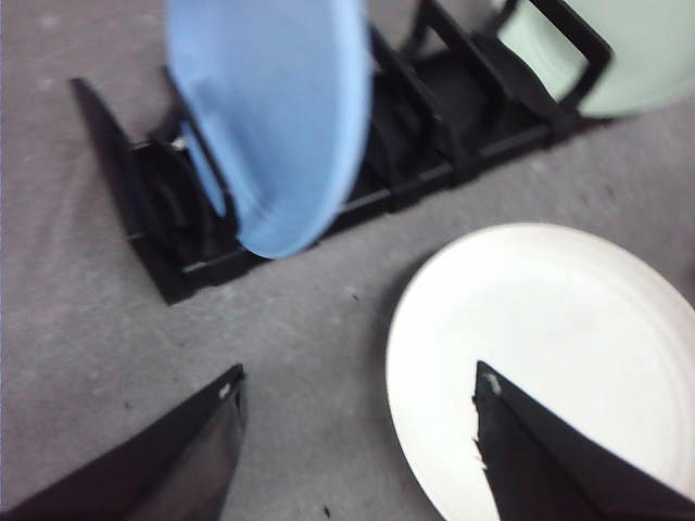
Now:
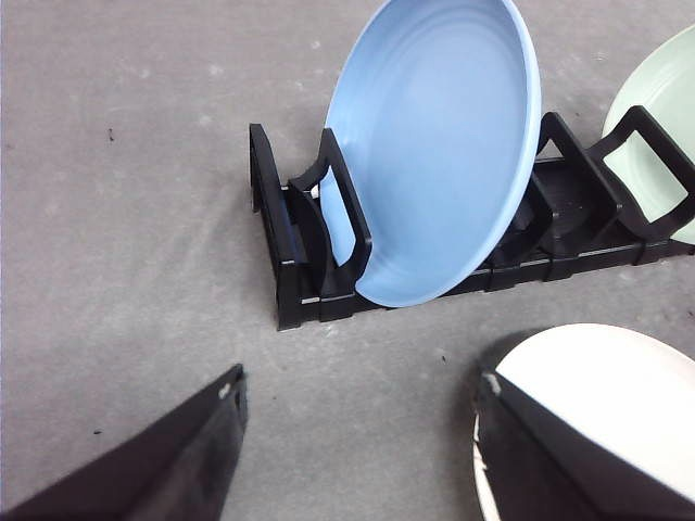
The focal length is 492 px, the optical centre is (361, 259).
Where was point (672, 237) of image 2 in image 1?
[580, 110]
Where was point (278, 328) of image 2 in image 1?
[167, 303]
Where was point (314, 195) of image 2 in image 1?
[179, 147]
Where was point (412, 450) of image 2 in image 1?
[330, 399]
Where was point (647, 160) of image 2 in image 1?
[545, 29]
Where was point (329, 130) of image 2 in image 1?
[170, 71]
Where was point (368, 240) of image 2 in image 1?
[232, 192]
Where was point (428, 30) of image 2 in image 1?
out of view
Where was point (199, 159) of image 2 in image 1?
[46, 130]
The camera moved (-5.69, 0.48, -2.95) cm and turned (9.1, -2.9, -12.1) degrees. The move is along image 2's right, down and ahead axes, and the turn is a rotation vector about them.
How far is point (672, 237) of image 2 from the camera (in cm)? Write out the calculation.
Same point in image 1: (580, 110)
Lens distortion: small
Without the rotation = (580, 110) rotated by (-9.1, 2.9, 12.1) degrees = (622, 240)
Disparity in x = 622 - 672 = -50 px
Pixels from centre = 622 - 361 = 261 px
Depth = (focal length * move right - pixels from centre * move ahead) / disparity = (492 * (-5.69) - 261 * (-2.95)) / (-50) = (-2799.48 - (-769.95)) / (-50) = -2029.53 / (-50) = 40.6 cm
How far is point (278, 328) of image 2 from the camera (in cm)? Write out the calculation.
Same point in image 1: (167, 303)
Lens distortion: small
Without the rotation = (167, 303) rotated by (-9.1, 2.9, 12.1) degrees = (178, 342)
Disparity in x = 178 - 278 = -100 px
Pixels from centre = 178 - 361 = -183 px
Depth = (focal length * move right - pixels from centre * move ahead) / disparity = (492 * (-5.69) - (-183) * (-2.95)) / (-100) = (-2799.48 - 539.85) / (-100) = -3339.33 / (-100) = 33.4 cm
